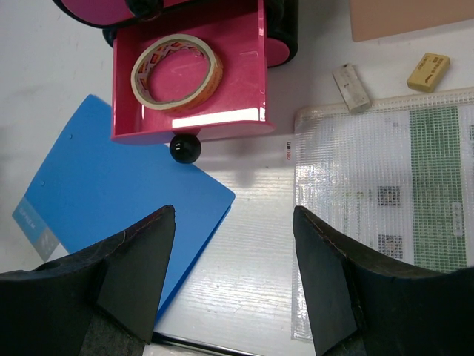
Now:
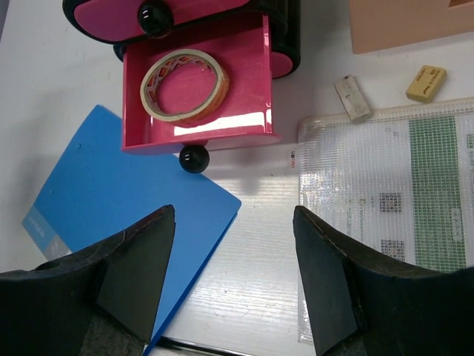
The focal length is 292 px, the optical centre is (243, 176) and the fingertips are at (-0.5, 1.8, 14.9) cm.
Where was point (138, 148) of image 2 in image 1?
[128, 137]
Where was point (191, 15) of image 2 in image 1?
out of view
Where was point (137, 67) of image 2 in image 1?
[128, 53]
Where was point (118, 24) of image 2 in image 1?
[107, 7]
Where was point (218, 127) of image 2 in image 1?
[211, 116]
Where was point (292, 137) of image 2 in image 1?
[288, 128]
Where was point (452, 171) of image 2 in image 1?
[454, 164]
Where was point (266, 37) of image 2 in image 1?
[261, 22]
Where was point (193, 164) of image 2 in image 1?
[184, 153]
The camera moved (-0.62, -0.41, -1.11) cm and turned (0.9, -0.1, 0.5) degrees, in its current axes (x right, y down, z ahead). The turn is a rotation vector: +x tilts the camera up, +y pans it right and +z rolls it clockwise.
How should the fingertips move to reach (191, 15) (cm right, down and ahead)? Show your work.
Same point in image 1: out of view, so can't triangulate
Depth ≈ 25.1 cm
Right of the camera ≈ -4.5 cm
Down from the camera ≈ -14.0 cm
Offset = (right, down, depth) − fingertips = (-4.5, -14.0, 25.1) − (-0.5, 1.8, 14.9) = (-4.0, -15.8, 10.2) cm
Between the fingers? no
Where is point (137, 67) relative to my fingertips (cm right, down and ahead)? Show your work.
Same point in image 1: (128, 53)
Lens distortion: small
With the camera's turn undone = (128, 53) rotated by (-0.9, 0.1, -0.5) degrees = (128, 59)
Disparity in x = 128 − 137 = -9 px, too small to triangulate
Depth ≈ 33.1 cm
Right of the camera = (x − centre x) × depth ÷ focal length = (137 − 243) × 33.1 ÷ 292 = -12.0 cm
Down from the camera = (y − centre y) × depth ÷ focal length = (67 − 176) × 33.1 ÷ 292 = -12.4 cm
Offset = (right, down, depth) − fingertips = (-12.0, -12.4, 33.1) − (-0.5, 1.8, 14.9) = (-11.5, -14.2, 18.2) cm
Between the fingers? no
